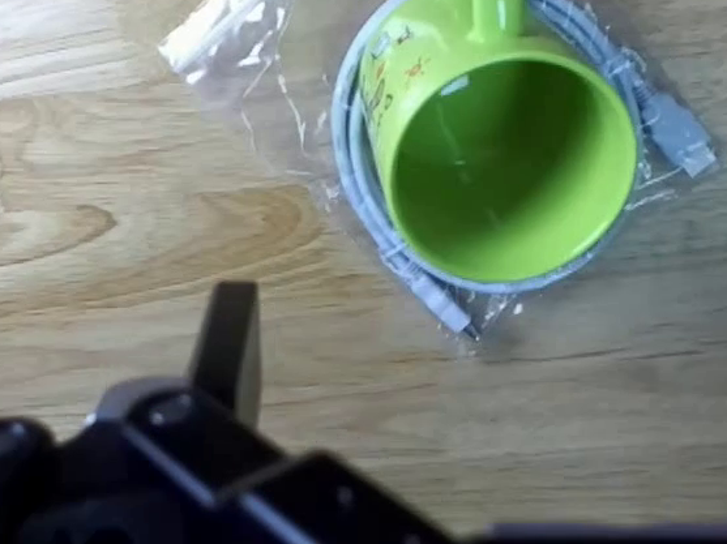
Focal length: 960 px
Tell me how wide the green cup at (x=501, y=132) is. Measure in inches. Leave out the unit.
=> 3
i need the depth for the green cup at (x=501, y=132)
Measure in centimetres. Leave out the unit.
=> 41
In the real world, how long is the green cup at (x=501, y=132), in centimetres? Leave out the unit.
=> 12
